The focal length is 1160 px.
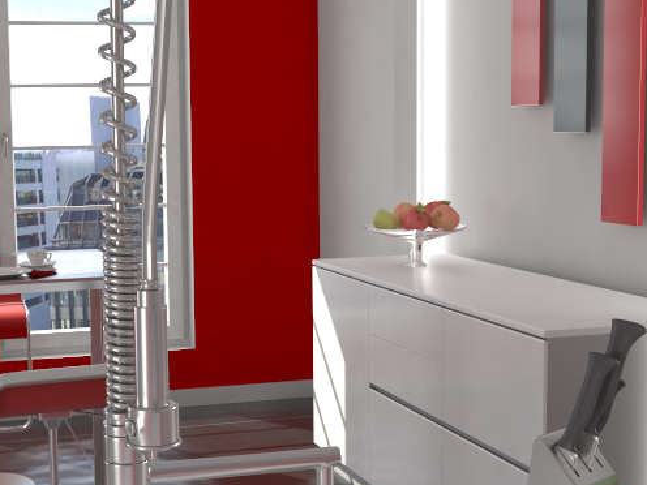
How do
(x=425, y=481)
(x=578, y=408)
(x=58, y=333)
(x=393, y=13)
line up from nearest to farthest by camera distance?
(x=578, y=408) → (x=425, y=481) → (x=393, y=13) → (x=58, y=333)

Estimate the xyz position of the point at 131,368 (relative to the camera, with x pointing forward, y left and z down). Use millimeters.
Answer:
(1005, 169, 111)

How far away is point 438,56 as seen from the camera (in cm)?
523

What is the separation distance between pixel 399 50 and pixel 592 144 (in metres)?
1.28

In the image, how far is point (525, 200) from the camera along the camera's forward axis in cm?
460

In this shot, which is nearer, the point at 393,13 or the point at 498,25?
the point at 498,25

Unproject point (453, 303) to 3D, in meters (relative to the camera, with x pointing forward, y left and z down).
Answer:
(3.69, -0.40, 0.19)

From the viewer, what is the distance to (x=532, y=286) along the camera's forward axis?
4.05 m

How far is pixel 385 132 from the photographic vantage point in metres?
5.29

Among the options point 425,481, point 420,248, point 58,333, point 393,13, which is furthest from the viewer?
point 58,333

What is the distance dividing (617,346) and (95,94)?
4704 millimetres

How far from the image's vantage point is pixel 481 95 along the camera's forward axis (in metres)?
4.88

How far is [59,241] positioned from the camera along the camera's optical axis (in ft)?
19.0

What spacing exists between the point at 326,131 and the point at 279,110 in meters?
0.27

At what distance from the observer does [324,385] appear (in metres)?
4.80

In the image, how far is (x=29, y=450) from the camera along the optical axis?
511 centimetres

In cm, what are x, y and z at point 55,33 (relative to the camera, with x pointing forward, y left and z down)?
(567, 134, -105)

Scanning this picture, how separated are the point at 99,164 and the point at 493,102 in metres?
2.10

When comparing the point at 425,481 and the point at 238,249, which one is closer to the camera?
the point at 425,481

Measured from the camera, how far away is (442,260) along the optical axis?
4830 millimetres

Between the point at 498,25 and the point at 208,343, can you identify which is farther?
the point at 208,343

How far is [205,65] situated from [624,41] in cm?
253

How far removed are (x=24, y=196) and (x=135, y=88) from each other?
790 mm
